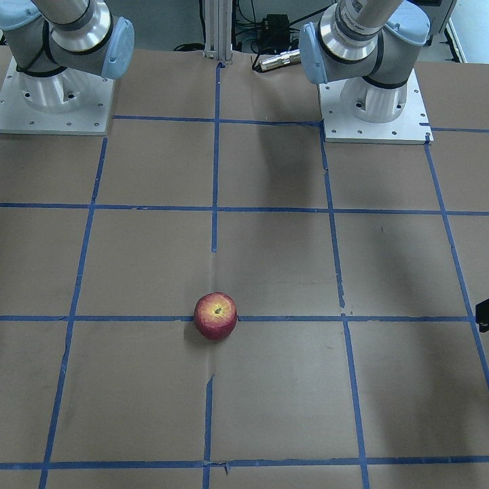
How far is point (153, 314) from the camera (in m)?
0.852
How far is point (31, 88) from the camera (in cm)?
103.0
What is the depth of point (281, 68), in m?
1.171
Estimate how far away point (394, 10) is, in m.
0.764
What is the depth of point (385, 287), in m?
0.901
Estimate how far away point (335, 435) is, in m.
0.766
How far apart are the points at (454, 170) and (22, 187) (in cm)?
92.6
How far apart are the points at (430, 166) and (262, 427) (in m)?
0.671
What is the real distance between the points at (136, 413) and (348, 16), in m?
0.751
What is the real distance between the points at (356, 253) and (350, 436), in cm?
34.4
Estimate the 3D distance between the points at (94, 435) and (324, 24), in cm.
82.0
